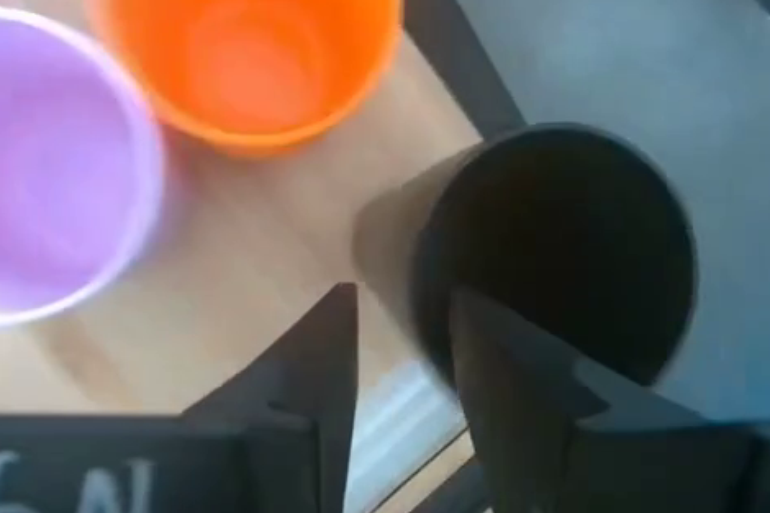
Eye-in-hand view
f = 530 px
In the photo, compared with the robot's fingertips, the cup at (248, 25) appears higher.
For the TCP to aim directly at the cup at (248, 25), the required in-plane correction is 5.6 cm to the left and 6.1 cm up.
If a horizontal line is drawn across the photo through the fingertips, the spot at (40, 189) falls above it.
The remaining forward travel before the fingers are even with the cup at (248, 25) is 14.5 cm.
